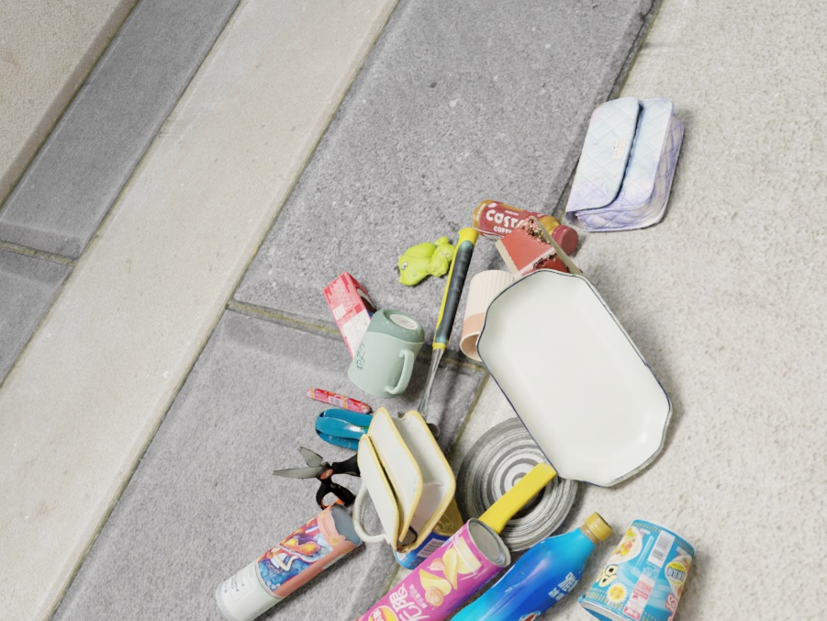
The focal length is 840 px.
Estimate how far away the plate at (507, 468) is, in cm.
105.9
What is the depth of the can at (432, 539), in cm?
108.2
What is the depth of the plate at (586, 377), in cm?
100.4
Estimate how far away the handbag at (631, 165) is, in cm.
118.1
